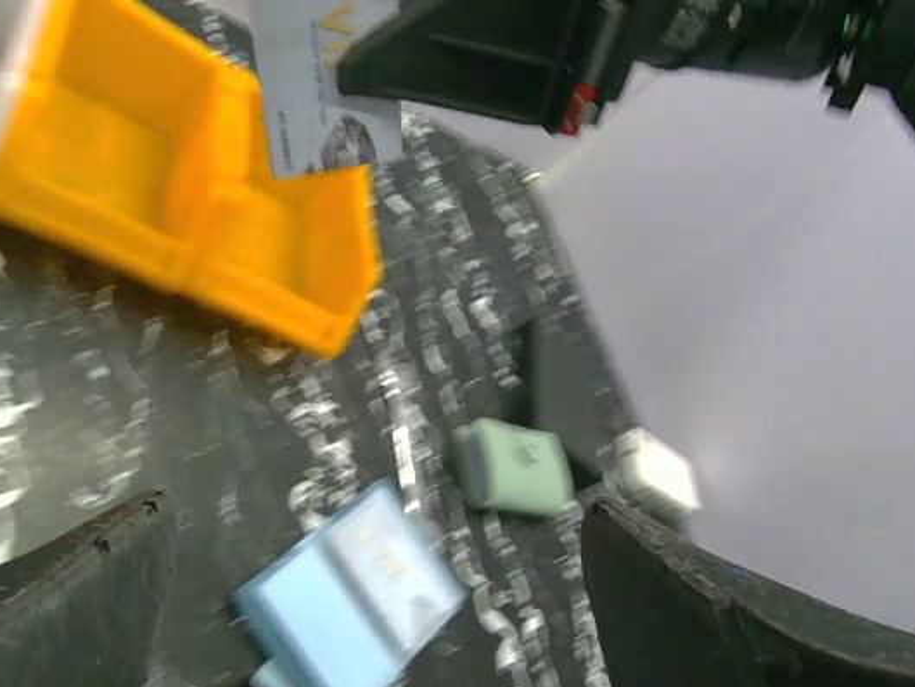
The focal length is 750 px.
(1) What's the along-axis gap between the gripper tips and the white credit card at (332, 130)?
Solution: 19.3cm.
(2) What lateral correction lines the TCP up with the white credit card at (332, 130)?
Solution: 1.9cm left.
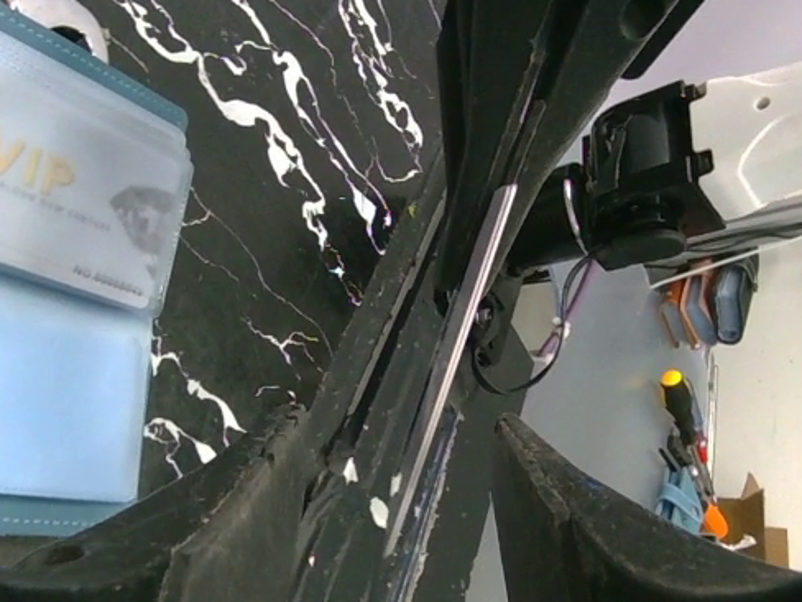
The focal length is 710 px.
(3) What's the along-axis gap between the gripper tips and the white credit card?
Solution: 8.8cm.
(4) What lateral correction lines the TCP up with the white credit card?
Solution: 11.2cm left.
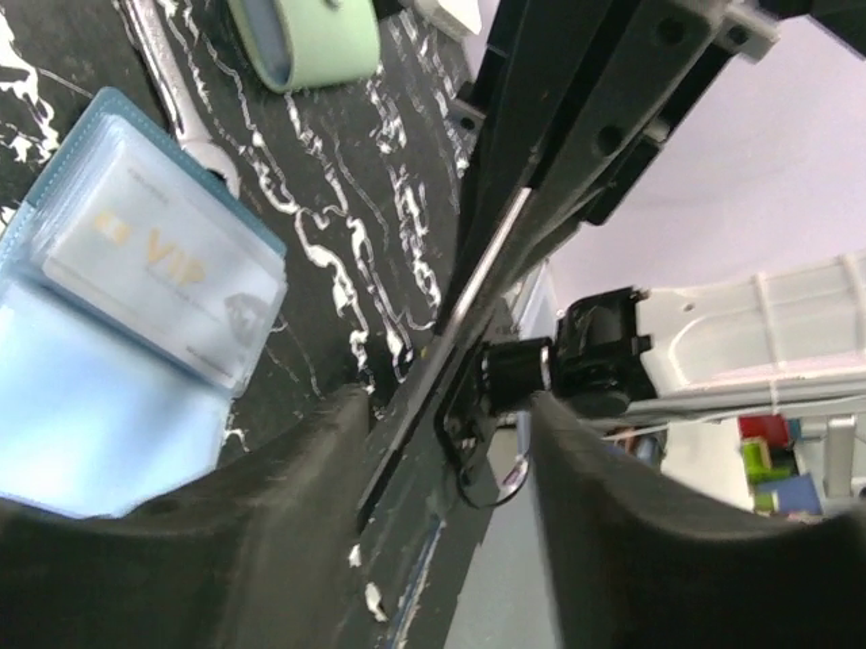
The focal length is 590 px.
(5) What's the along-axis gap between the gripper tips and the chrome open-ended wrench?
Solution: 16.5cm.
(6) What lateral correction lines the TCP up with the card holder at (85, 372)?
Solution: 11.9cm left.
